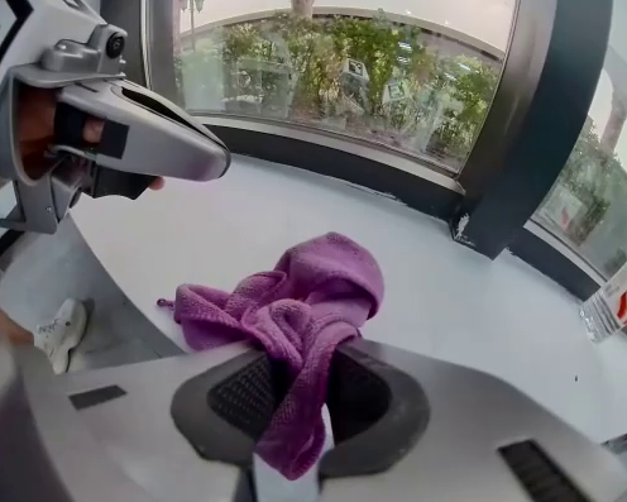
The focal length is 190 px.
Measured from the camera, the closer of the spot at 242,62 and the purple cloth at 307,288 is the purple cloth at 307,288.
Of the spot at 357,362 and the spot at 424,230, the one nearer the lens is the spot at 357,362.
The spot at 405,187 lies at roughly 10.1 inches from the camera.
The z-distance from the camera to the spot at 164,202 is 8.7 inches.
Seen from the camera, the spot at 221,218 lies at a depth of 8.4 inches.
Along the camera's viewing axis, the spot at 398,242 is 8.6 inches out.
